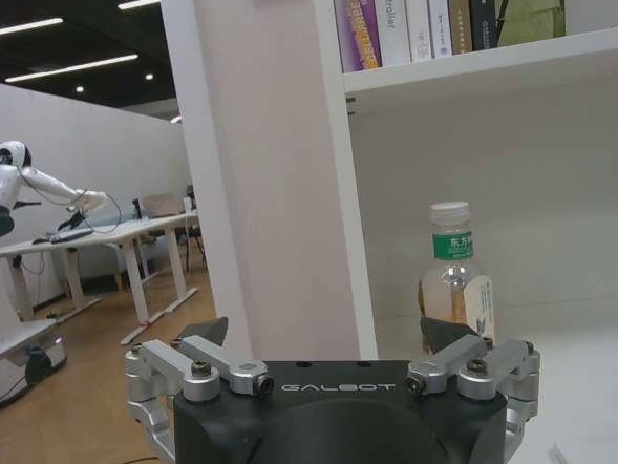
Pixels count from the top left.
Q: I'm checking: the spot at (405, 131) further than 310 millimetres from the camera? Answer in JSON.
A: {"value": true}
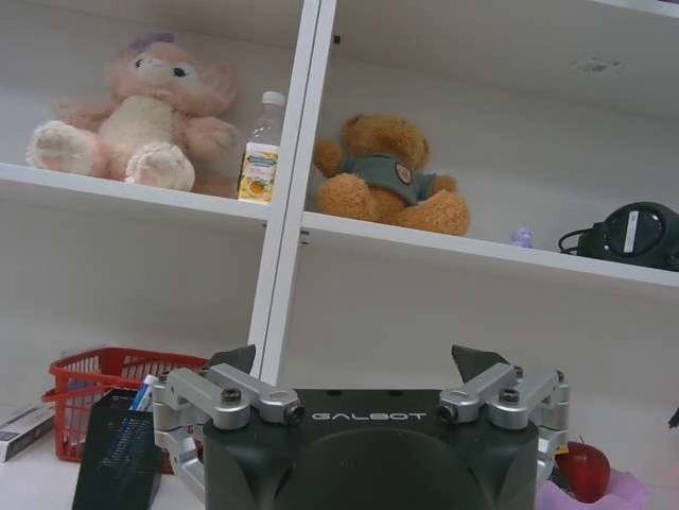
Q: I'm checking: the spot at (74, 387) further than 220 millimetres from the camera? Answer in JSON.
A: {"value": true}
